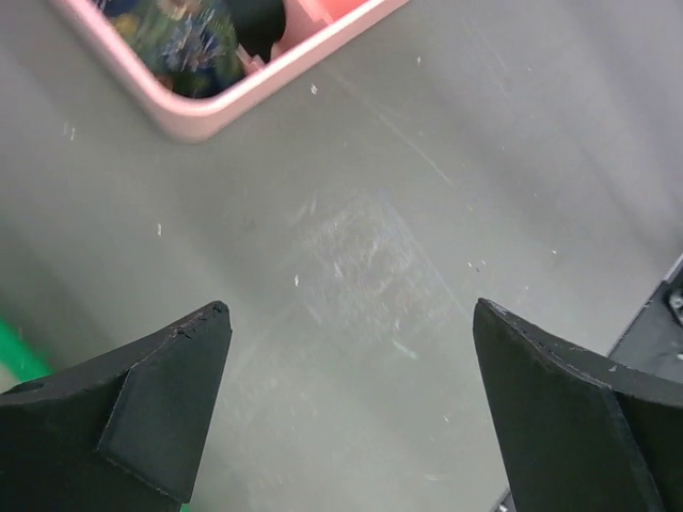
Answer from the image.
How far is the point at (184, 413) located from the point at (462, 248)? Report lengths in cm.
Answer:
About 32.7 centimetres.
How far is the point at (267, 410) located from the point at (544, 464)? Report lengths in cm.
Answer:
About 25.6 centimetres.
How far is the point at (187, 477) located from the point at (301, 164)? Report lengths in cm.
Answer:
About 26.5 centimetres.
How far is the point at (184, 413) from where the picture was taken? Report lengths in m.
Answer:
About 0.109 metres.
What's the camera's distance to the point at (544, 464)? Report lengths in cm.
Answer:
About 9.3 centimetres.
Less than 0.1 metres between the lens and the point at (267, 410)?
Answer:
No.
